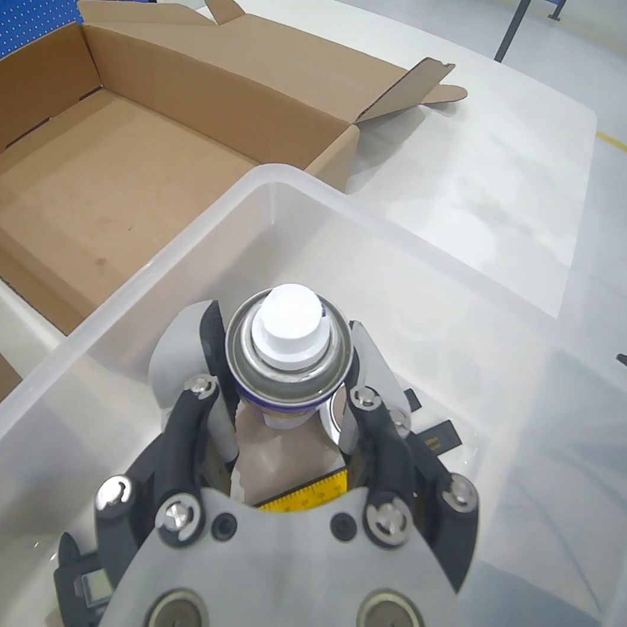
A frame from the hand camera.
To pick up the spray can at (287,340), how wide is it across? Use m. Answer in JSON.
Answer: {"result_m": 0.047}
